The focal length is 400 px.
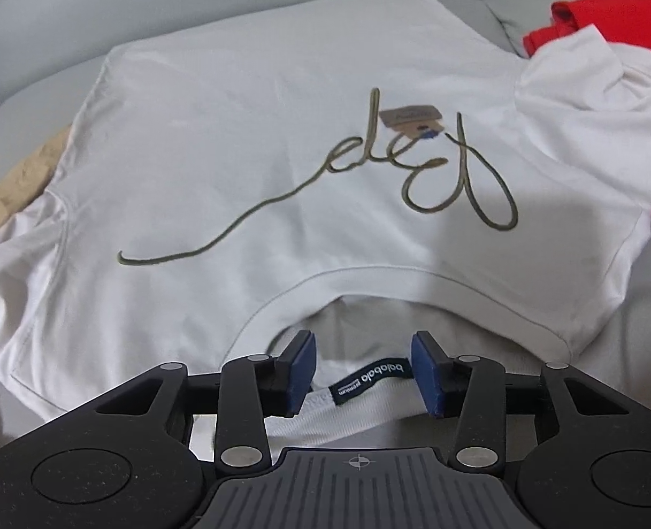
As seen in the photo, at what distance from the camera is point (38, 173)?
0.311 m

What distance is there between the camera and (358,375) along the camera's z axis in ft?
0.579

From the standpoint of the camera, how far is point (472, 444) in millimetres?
64

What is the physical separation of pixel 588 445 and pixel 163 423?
82mm

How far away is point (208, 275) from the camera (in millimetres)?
228

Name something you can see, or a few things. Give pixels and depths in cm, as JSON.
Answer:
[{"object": "grey sofa", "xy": [104, 5], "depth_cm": 46.1}, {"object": "dark neck label", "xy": [370, 375], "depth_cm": 17.6}, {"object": "looping olive script", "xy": [414, 170], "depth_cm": 26.6}, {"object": "white T-shirt", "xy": [270, 154], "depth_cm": 29.7}]

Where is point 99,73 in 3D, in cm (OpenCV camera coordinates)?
(-29.7, -24.0, 41.7)

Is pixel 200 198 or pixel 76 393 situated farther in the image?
pixel 200 198

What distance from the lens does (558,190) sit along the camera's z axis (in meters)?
0.230

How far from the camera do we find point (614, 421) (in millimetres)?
62

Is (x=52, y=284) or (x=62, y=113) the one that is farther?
(x=62, y=113)

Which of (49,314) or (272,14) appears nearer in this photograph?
(49,314)

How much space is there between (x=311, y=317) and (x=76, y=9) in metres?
0.638

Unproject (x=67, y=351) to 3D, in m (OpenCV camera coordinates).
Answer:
(-0.155, 0.052, 0.201)

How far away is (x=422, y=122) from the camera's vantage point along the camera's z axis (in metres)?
0.301

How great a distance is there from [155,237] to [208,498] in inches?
8.87

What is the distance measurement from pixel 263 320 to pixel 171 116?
256 mm

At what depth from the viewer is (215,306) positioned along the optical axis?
0.215m
